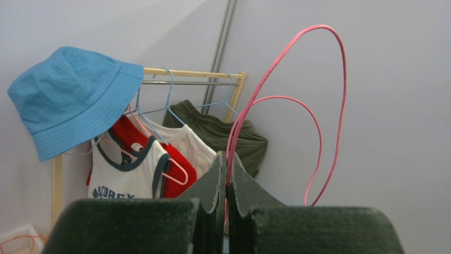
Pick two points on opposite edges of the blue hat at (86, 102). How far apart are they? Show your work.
Actual size ≈ 17.0 cm
Edge pixels: (59, 48), (101, 133)
Apparent size = √((101 − 59)² + (133 − 48)²) = 95 px
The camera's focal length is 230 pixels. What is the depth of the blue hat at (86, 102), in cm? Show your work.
Distance from the camera = focal length × actual size / apparent size = 230 × 17.0 / 95 = 41.2 cm
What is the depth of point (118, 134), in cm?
60.5
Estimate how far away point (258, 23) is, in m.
0.830
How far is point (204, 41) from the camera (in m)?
0.870
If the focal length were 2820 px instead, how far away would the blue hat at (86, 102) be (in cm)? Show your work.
Distance from the camera = focal length × actual size / apparent size = 2820 × 17.0 / 95 = 504.6 cm
